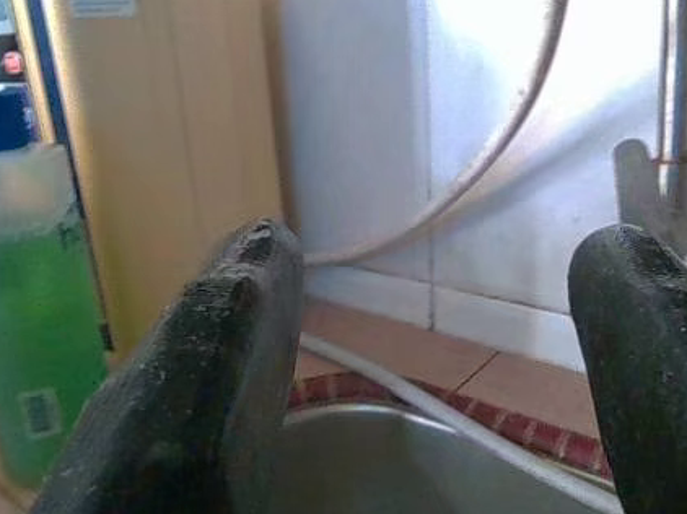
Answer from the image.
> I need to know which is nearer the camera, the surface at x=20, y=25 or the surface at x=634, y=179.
the surface at x=634, y=179
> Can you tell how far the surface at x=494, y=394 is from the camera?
39.7 centimetres
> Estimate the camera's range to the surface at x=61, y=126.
36.9 centimetres
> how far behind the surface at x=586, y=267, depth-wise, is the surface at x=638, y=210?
19.4 centimetres
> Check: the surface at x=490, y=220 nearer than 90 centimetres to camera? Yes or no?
yes
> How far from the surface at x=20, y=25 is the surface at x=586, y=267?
37.4 centimetres
